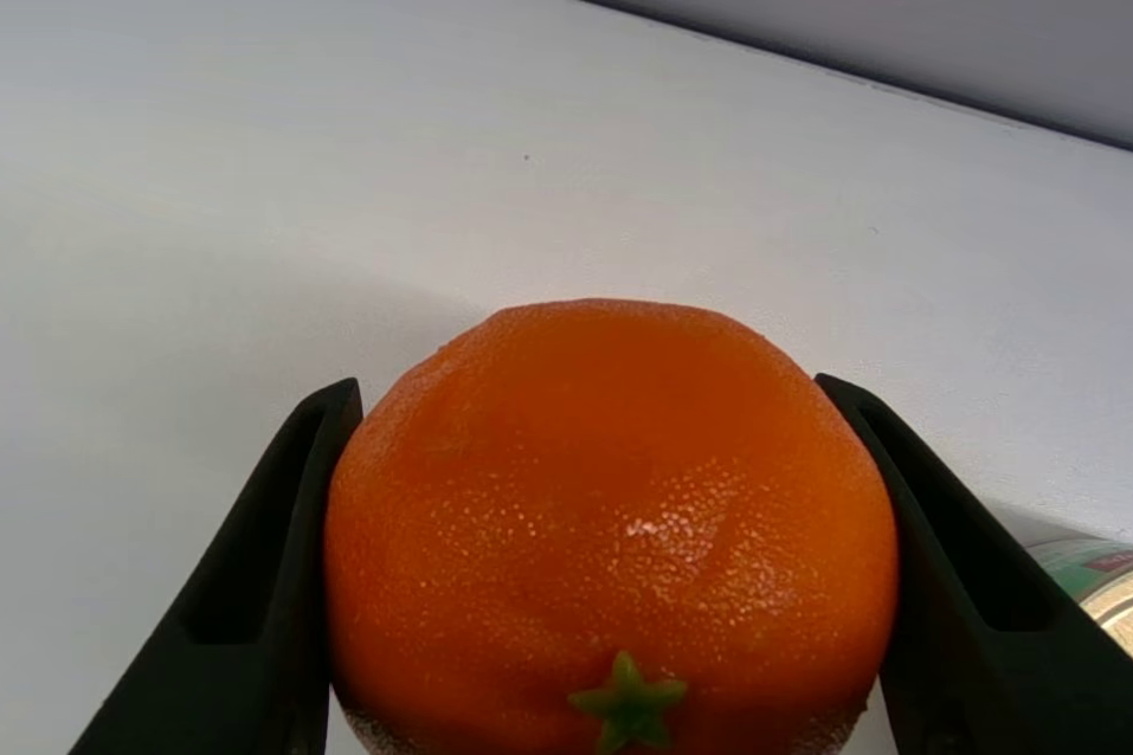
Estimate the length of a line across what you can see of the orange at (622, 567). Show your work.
Real size ≈ 6.2 cm
Endpoints: (326, 571), (895, 564)
Apparent size = √((895 − 326)² + (571 − 564)²) = 569 px
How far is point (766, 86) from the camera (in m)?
0.158
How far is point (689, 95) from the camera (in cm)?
15.8
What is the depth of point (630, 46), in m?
0.159
